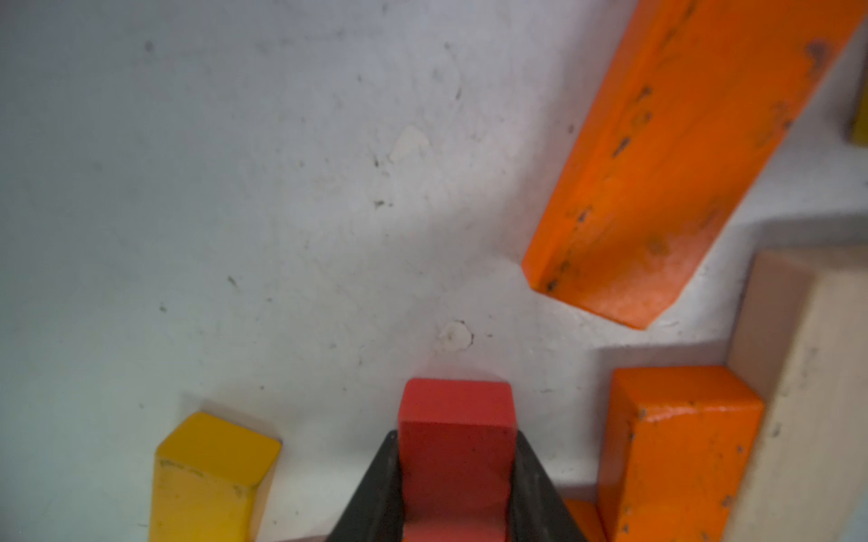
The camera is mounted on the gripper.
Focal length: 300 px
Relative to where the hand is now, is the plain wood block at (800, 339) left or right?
right
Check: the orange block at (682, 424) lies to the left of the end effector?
no
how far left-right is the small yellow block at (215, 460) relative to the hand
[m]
0.068 to the left
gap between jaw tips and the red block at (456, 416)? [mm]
25
